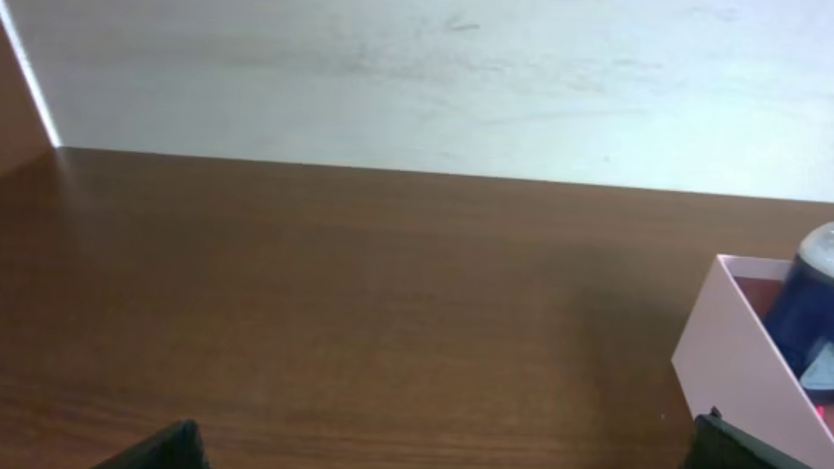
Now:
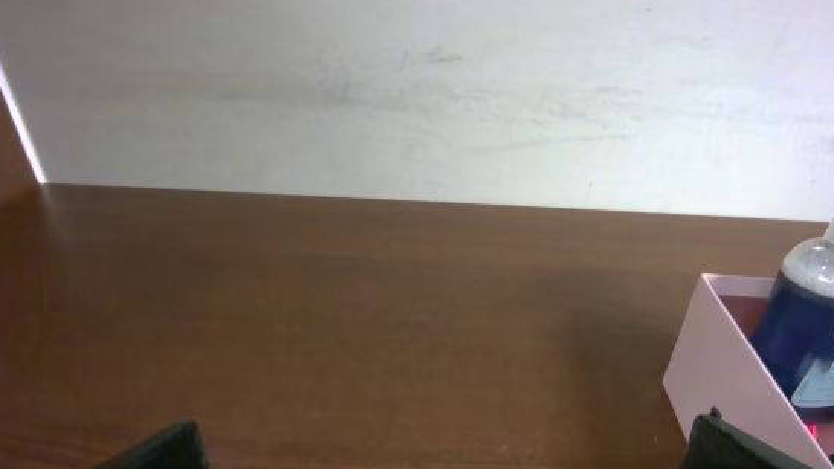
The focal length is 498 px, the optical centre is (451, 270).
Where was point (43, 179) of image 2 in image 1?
[58, 143]
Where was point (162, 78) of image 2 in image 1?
[175, 42]
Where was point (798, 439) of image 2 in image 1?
[806, 421]
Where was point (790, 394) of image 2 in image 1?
[800, 376]
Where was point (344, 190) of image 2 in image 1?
[357, 160]
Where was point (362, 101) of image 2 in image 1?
[377, 70]
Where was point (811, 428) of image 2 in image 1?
[819, 409]
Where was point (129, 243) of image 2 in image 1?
[144, 209]
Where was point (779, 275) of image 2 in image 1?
[796, 258]
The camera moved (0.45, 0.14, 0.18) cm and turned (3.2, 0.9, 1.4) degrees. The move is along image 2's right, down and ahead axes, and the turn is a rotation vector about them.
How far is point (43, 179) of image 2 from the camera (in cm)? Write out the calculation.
Match in image 1: (58, 143)
Lens distortion: small
With the camera's turn undone = (58, 143) rotated by (-3.2, -0.9, -1.4) degrees = (47, 181)
Disparity in x = 47 − 43 = 4 px, too small to triangulate
Depth by eye ≈ 65.4 cm
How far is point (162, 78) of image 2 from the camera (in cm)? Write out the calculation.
Match in image 1: (175, 42)
Lens distortion: small
With the camera's turn undone = (175, 42) rotated by (-3.2, -0.9, -1.4) degrees = (166, 80)
Disparity in x = 166 − 162 = 4 px, too small to triangulate
Depth by eye ≈ 57.8 cm
